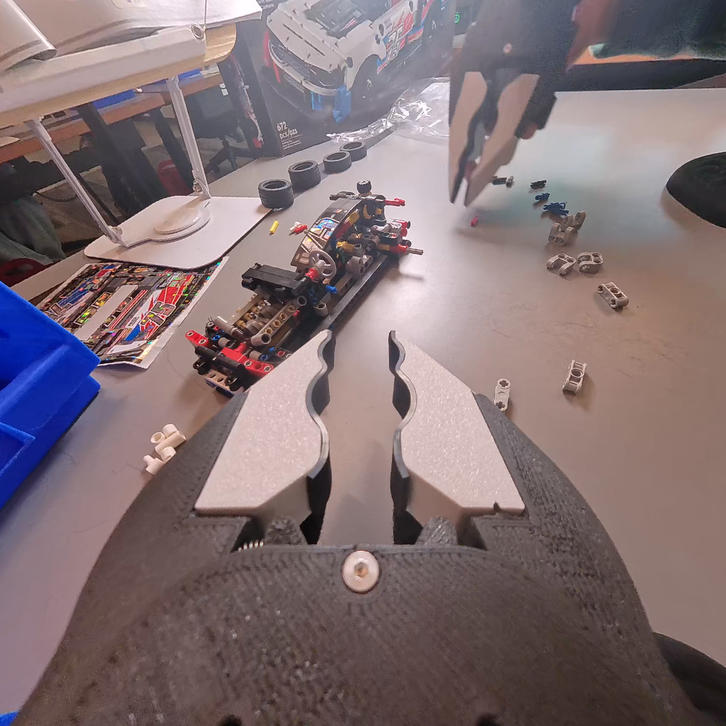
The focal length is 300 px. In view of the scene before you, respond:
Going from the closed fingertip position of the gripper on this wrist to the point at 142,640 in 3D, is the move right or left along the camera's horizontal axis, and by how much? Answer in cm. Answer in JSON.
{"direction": "left", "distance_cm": 3.1}

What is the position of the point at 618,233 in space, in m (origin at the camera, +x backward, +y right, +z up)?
(-0.274, 0.230, 0.117)

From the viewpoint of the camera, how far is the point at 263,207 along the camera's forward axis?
0.410m

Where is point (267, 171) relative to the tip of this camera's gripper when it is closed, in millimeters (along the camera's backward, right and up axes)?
(-353, -158, 303)

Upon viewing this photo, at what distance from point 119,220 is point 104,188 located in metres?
0.260

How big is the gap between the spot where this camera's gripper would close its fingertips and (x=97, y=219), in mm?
398

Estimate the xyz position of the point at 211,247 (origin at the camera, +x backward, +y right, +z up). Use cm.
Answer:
(-35.8, -17.7, 13.5)

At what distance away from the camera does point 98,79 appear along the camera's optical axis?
0.263 m

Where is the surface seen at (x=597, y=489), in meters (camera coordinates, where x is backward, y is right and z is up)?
(-0.151, 0.116, -0.063)

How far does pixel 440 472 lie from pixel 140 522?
6.3 cm

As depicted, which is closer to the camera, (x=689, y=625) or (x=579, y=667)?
(x=579, y=667)

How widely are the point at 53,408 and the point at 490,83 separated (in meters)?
0.424

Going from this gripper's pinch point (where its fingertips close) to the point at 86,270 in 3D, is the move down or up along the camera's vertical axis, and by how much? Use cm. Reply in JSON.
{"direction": "up", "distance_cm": 9.9}

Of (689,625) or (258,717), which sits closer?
(258,717)

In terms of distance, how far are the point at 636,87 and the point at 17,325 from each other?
2.854ft

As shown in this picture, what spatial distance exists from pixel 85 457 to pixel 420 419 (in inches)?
9.47

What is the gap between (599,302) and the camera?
0.742 ft

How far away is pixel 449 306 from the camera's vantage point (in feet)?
0.810

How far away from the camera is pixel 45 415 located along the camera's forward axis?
193 mm

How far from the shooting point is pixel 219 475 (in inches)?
2.74

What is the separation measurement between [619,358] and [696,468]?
71 mm

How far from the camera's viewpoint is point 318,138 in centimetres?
55.3

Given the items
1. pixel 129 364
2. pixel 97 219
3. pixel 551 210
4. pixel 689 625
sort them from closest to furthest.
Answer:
pixel 689 625
pixel 129 364
pixel 551 210
pixel 97 219

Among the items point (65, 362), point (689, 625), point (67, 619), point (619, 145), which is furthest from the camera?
point (619, 145)

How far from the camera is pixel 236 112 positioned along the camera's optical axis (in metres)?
0.514

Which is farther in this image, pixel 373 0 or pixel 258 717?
pixel 373 0

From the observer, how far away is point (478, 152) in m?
0.306
